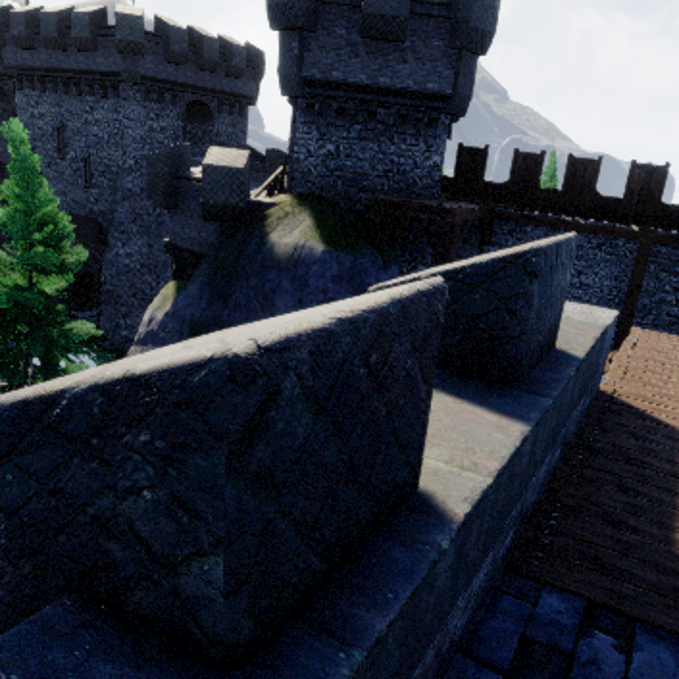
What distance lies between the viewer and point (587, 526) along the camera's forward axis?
4.44m

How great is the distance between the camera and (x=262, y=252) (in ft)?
64.8

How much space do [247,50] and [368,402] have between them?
43.4 metres

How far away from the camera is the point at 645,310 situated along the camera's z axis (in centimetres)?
1969

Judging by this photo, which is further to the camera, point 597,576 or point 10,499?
point 597,576

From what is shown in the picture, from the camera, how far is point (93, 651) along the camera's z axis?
70.1 inches

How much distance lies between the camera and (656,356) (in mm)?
9022

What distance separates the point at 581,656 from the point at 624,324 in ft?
61.6

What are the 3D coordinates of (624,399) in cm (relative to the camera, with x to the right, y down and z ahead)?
(341, 73, 714)

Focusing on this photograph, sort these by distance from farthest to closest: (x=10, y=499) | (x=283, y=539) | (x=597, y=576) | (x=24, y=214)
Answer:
(x=24, y=214), (x=597, y=576), (x=10, y=499), (x=283, y=539)

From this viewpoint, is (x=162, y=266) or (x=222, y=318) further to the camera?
(x=162, y=266)

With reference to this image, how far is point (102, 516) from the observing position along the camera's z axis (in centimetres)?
185

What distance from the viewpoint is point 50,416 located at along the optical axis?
1.87m

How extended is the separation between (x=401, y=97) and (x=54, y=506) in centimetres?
2004

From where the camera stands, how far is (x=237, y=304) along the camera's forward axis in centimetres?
1974

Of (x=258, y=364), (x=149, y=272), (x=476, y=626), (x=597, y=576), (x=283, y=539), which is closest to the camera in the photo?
(x=258, y=364)

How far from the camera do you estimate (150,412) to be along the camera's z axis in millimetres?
1635

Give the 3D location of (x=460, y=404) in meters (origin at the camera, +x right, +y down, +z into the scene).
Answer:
(0.78, 0.42, 3.85)

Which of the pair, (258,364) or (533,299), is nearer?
(258,364)

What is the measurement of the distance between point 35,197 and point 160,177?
4.10 meters

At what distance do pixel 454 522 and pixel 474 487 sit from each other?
339mm

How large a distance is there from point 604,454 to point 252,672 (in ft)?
15.7

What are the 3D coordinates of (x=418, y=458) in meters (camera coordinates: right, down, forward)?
(0.36, 0.54, 2.72)
